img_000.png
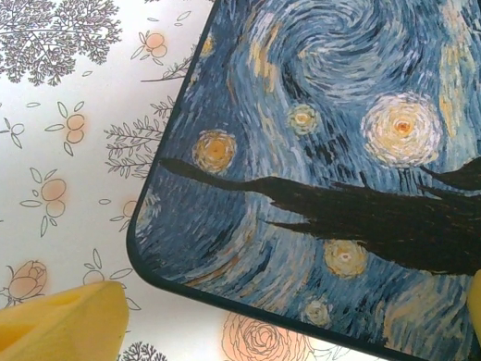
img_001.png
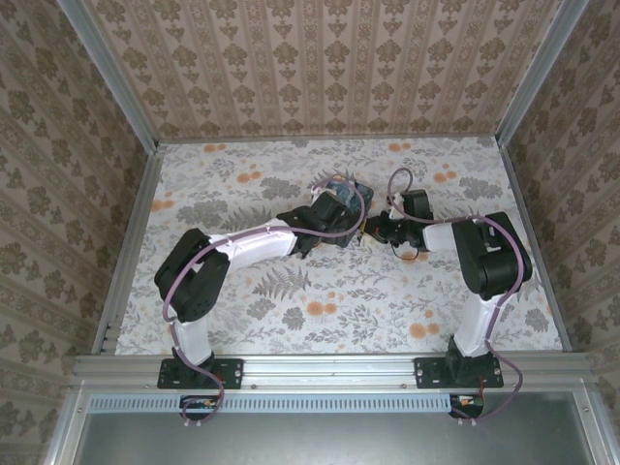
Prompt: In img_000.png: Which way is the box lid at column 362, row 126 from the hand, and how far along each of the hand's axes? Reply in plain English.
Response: 2.0 centimeters right, 3.4 centimeters up and 3.4 centimeters forward, gripper frame.

